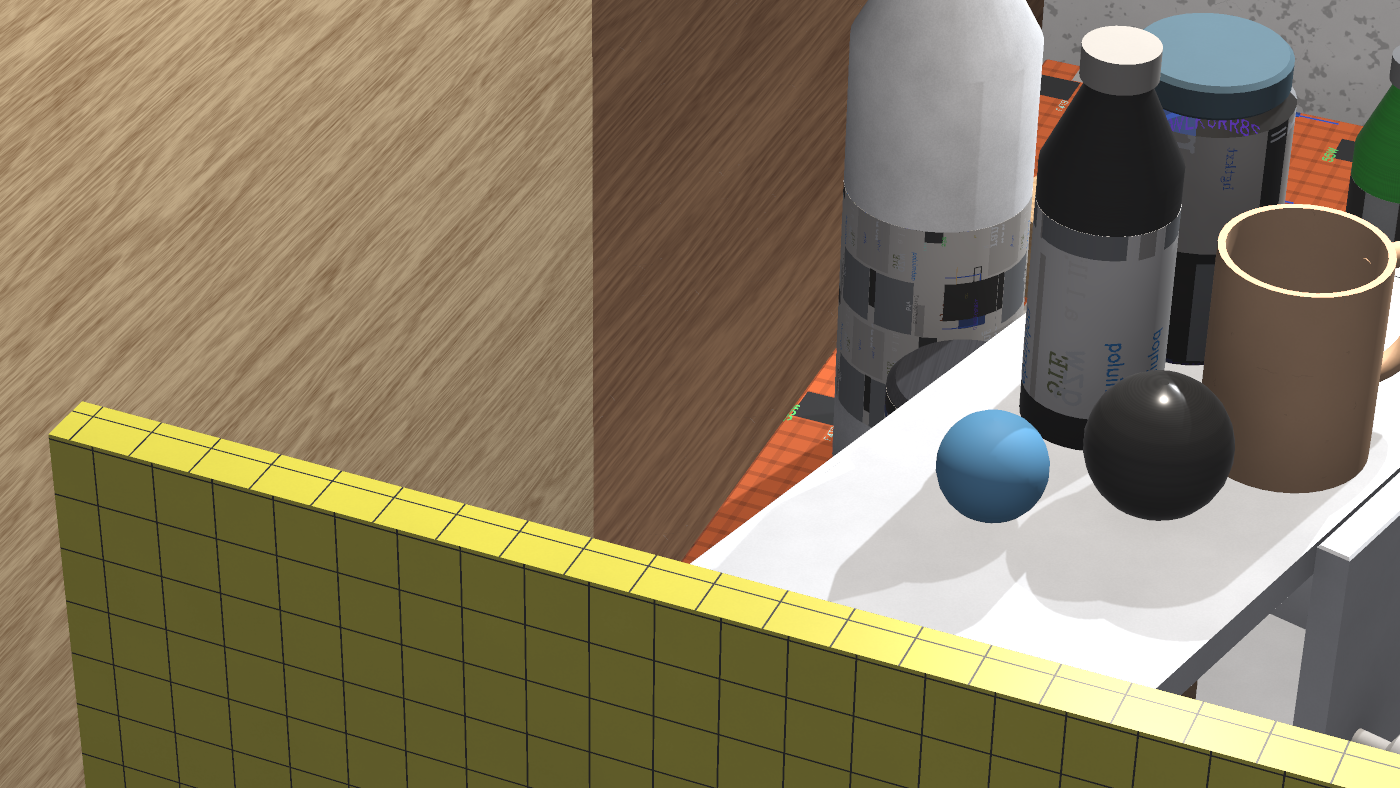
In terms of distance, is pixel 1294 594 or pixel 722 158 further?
pixel 722 158

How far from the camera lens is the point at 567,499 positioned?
7.845 feet

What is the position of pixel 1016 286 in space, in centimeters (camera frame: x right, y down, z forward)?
(14.8, -5.0, 168.6)

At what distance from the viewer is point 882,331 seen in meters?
1.684

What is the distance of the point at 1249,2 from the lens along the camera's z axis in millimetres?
2059

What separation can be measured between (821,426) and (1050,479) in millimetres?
407

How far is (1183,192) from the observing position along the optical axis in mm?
1405

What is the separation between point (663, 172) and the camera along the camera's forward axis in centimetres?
367.4

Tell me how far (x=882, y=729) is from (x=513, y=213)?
1.172m

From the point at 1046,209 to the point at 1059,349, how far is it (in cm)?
5.8

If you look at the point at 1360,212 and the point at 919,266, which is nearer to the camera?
the point at 919,266

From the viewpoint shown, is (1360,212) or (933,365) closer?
(933,365)

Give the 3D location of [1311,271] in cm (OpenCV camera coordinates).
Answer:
(23.7, -4.7, 140.0)

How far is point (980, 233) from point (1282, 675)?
24.2 centimetres

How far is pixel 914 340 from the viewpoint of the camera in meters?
1.679

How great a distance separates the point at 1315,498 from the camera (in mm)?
1380

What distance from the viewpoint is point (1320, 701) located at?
1389 millimetres
